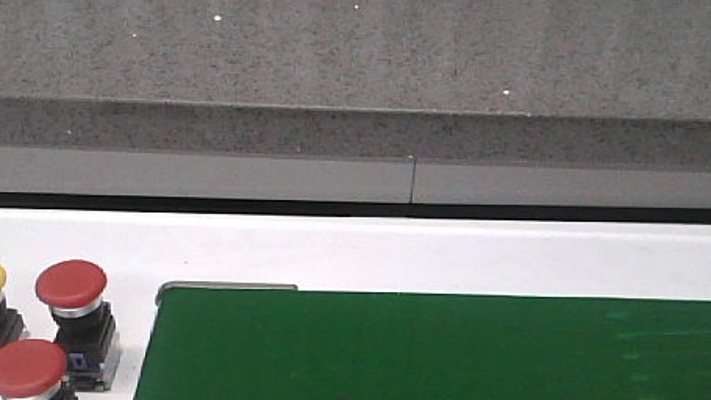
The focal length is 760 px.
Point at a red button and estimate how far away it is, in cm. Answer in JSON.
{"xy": [72, 283], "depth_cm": 43.3}
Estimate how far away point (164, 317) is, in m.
0.421
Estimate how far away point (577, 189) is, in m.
0.601
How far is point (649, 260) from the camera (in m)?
0.578
